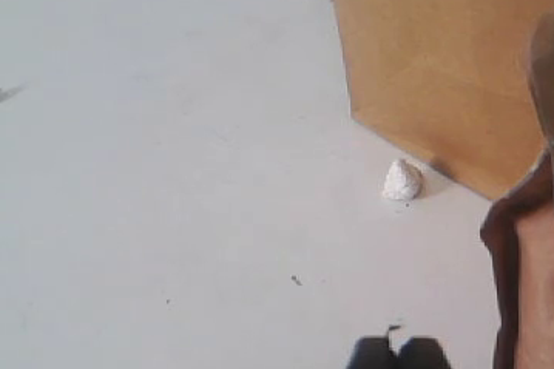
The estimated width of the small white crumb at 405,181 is 1.7 centimeters.
